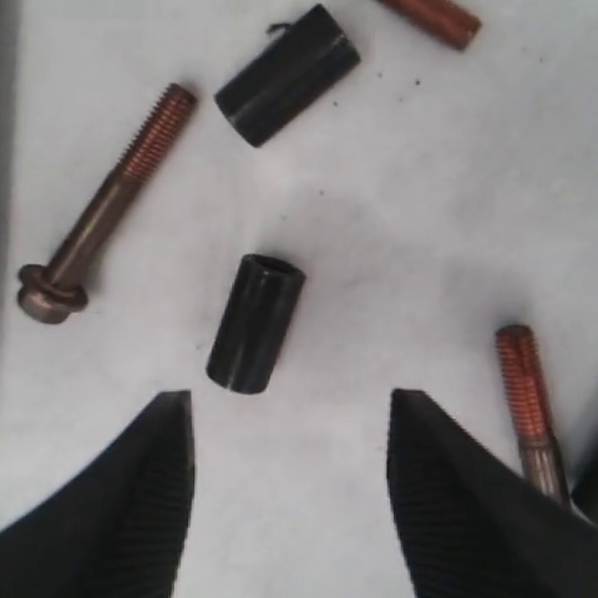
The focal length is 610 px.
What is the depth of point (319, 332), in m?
0.17
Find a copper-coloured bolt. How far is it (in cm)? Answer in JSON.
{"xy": [51, 293], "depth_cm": 16.3}
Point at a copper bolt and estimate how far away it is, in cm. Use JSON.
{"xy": [461, 25], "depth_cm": 14.2}
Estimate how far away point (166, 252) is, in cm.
17.0
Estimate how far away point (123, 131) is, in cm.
16.8
